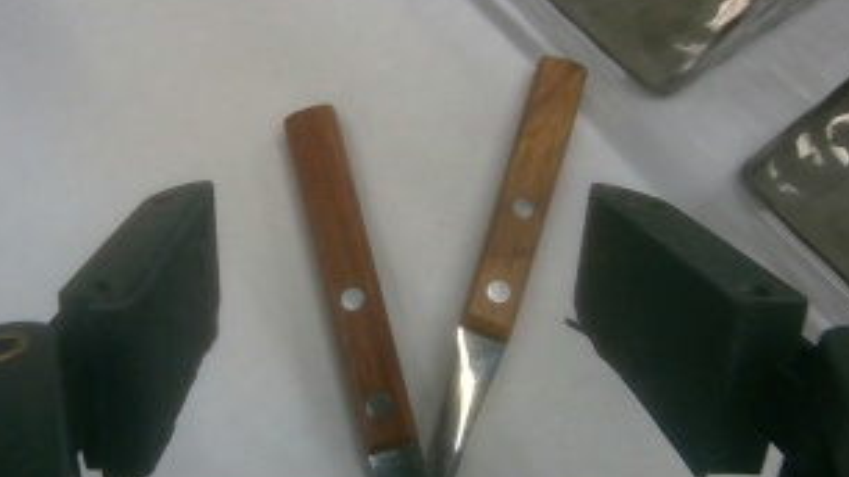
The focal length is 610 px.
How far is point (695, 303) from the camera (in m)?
0.074
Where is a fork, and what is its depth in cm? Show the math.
Location: (339, 264)
Edges: (331, 319), (385, 306)
Size in the image = sqrt((385 - 331)^2 + (319 - 306)^2) = 56 px
Physical size ≈ 1.4 cm
Depth = focal length * physical size / size in the image = 610 * 1.4 / 56 = 15.2 cm
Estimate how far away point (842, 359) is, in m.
0.061
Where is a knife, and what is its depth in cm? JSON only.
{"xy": [520, 209], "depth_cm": 17.0}
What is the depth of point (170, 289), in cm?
7.8
